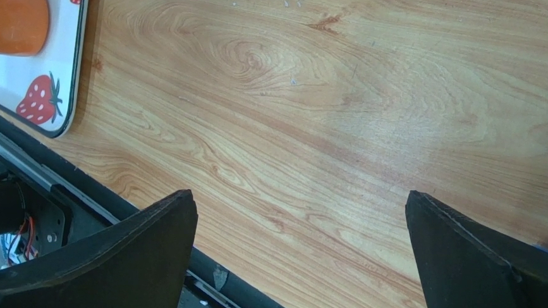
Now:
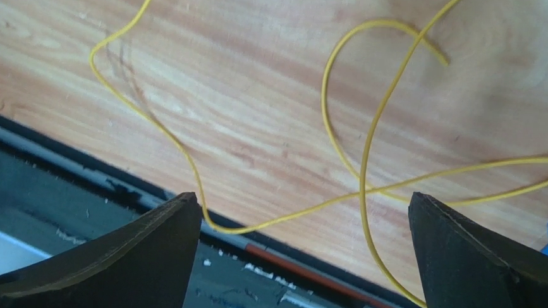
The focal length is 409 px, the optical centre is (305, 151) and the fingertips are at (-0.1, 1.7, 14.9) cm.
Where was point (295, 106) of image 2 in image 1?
[317, 172]
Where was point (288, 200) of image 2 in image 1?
[307, 265]
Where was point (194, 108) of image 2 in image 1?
[248, 180]
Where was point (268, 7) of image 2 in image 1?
[303, 99]
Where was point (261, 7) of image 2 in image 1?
[299, 100]
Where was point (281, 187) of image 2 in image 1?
[302, 252]
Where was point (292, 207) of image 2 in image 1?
[309, 273]
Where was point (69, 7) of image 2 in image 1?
[188, 112]
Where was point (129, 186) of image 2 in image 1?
[190, 272]
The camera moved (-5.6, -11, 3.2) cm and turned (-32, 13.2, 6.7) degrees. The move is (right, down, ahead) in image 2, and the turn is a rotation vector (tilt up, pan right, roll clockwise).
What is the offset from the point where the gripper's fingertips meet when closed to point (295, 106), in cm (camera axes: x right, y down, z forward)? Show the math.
Match in image 1: (317, 172)
Lens distortion: small
Without the rotation = (317, 172) rotated by (32, -13.2, -6.7) degrees = (201, -75)
Shift in y = -75 − 106 = -181 px
Pixels from centre = -75 − 151 = -226 px
Depth = (focal length × move down − pixels from centre × move ahead) ÷ shift = (409 × (-11) − (-226) × 3.2) ÷ (-181) = (-4499 − (-723.2)) ÷ (-181) = -3775.8 ÷ (-181) = 20.9 cm
Right of the camera = (x − centre x) × depth ÷ focal length = (295 − 305) × 20.9 ÷ 409 = -0.5 cm
Down from the camera = (y − centre y) × depth ÷ focal length = (106 − 151) × 20.9 ÷ 409 = -2.3 cm
From the fingertips = (right, down, depth) − fingertips = (-0.5, -2.3, 20.9) − (-0.1, 1.7, 14.9) = (-0.4, -4.0, 6.0) cm
If I closed now, would that point be between the fingertips? no
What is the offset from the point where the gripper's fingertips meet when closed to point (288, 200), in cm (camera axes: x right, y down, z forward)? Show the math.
Match in image 1: (307, 265)
Lens distortion: small
Without the rotation = (307, 265) rotated by (32, -13.2, -6.7) degrees = (208, 35)
Shift in y = 35 − 200 = -165 px
Pixels from centre = 35 − 151 = -116 px
Depth = (focal length × move down − pixels from centre × move ahead) ÷ shift = (409 × (-11) − (-116) × 3.2) ÷ (-165) = (-4499 − (-371.2)) ÷ (-165) = -4127.8 ÷ (-165) = 25.0 cm
Right of the camera = (x − centre x) × depth ÷ focal length = (288 − 305) × 25.0 ÷ 409 = -1.0 cm
Down from the camera = (y − centre y) × depth ÷ focal length = (200 − 151) × 25.0 ÷ 409 = 3.0 cm
From the fingertips = (right, down, depth) − fingertips = (-1.0, 3.0, 25.0) − (-0.1, 1.7, 14.9) = (-0.9, 1.3, 10.1) cm
If I closed now, would that point be between the fingertips? no
